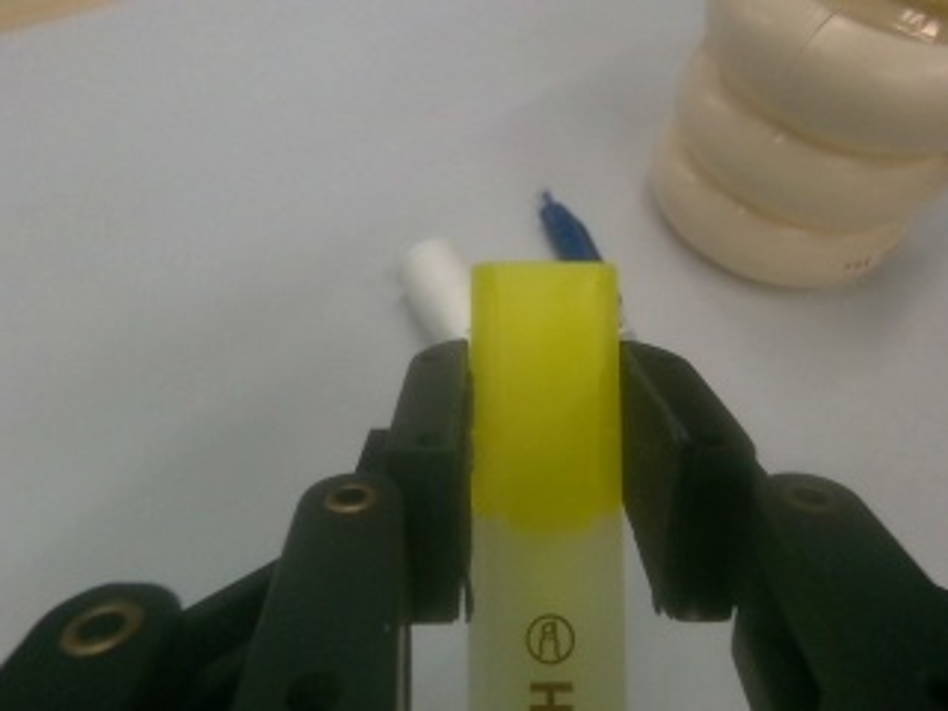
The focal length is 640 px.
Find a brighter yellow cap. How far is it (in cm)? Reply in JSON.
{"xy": [546, 481], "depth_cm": 8.3}
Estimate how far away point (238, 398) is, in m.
0.206
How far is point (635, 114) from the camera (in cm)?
30.8
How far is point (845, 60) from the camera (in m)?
0.178
